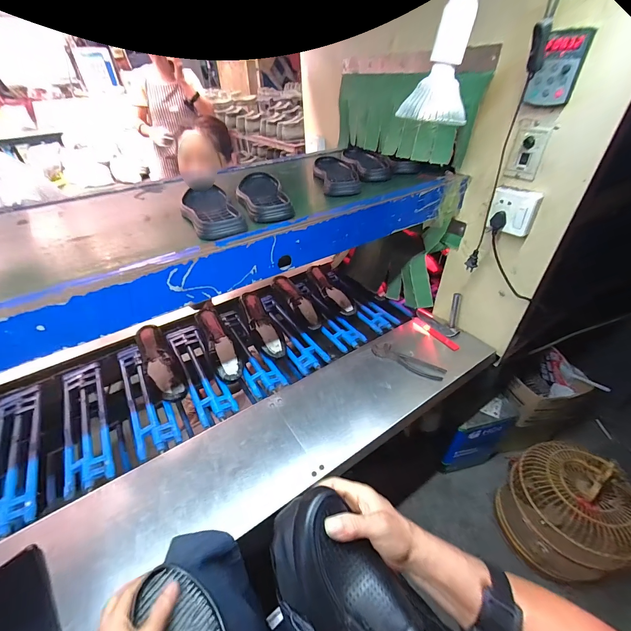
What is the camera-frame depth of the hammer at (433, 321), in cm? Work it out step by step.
Edges: (416, 313), (459, 313)
True size parallel to the image plane ≈ 12.9 cm
Apparent size = 459 − 416 = 43 px
Focal length ≈ 300 px
Depth = focal length × true size / apparent size = 300 × 12.9 / 43 = 90.0 cm
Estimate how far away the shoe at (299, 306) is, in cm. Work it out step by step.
Edges: (276, 276), (317, 328)
True size parallel to the image plane ≈ 23.0 cm
Apparent size = √((317 − 276)² + (328 − 276)²) = 66 px
Depth = focal length × true size / apparent size = 300 × 23.0 / 66 = 104.5 cm
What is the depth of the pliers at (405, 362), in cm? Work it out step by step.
Edges: (373, 345), (443, 377)
True size parallel to the image plane ≈ 20.8 cm
Apparent size = √((443 − 373)² + (377 − 345)²) = 77 px
Depth = focal length × true size / apparent size = 300 × 20.8 / 77 = 81.0 cm
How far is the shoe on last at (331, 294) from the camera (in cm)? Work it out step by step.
Edges: (309, 269), (352, 314)
True size parallel to the image plane ≈ 22.8 cm
Apparent size = √((352 − 309)² + (314 − 269)²) = 62 px
Depth = focal length × true size / apparent size = 300 × 22.8 / 62 = 110.3 cm
